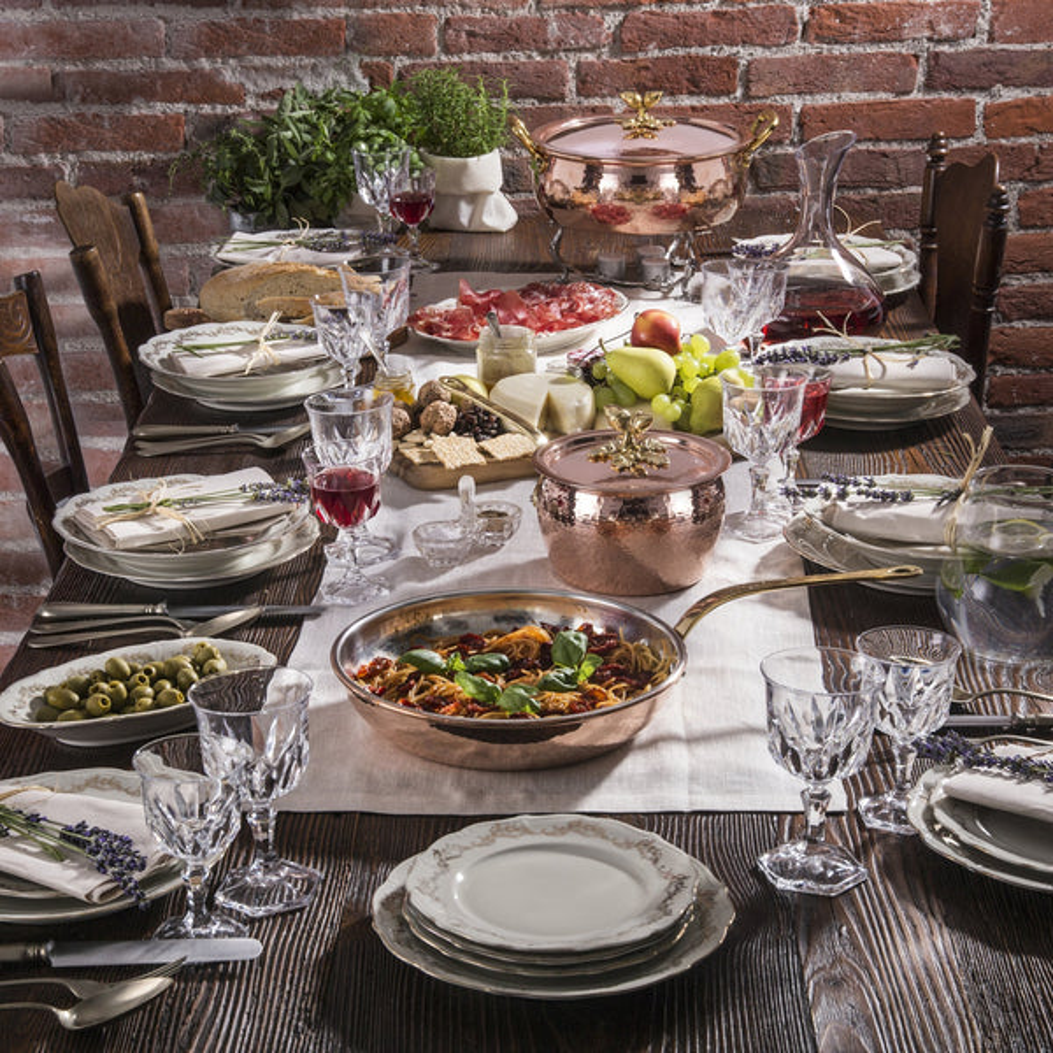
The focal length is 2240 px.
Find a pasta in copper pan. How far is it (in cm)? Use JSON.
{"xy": [520, 674], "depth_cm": 165.5}
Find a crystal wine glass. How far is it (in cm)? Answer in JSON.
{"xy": [816, 755], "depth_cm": 147.4}
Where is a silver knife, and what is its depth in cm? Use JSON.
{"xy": [162, 611], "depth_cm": 182.9}
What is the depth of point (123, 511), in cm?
197.0
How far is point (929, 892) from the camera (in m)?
1.454
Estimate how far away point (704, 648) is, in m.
1.785
